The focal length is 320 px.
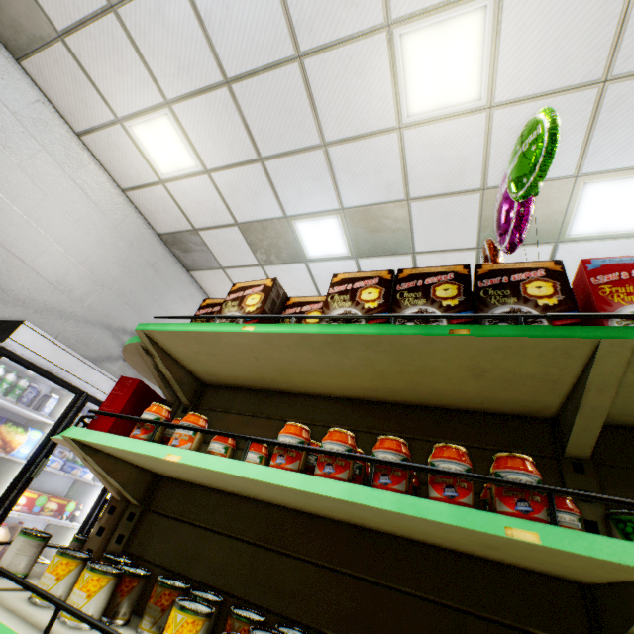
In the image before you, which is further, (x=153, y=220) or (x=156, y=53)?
(x=153, y=220)

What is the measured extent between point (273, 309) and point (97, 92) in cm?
436

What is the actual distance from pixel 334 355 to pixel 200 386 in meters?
1.15

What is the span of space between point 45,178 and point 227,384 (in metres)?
4.33

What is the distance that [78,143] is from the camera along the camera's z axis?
459 cm

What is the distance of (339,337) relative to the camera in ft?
4.32

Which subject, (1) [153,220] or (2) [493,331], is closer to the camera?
(2) [493,331]

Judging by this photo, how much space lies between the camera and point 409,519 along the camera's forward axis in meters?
0.90

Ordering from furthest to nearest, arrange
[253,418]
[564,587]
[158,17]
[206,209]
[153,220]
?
[153,220] > [206,209] > [158,17] > [253,418] > [564,587]

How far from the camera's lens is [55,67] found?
387 centimetres

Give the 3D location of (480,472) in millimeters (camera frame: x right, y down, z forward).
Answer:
(711, 672, 1374)

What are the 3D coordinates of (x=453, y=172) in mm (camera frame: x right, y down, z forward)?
(1594, -1686, 3709)

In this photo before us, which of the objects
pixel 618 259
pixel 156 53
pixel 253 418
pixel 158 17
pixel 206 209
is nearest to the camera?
pixel 618 259

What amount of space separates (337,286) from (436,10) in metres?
2.85

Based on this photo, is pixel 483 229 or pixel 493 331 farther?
pixel 483 229

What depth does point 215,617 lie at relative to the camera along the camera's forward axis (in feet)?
4.17

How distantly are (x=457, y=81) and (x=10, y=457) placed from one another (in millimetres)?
5740

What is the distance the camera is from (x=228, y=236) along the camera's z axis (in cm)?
541

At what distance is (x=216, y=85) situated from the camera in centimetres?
359

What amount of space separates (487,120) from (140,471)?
4197 mm

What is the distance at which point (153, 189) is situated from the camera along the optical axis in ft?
16.4

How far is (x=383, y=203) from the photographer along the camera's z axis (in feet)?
13.9

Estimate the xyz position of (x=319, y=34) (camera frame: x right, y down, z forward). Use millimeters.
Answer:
(24, -2689, 3014)
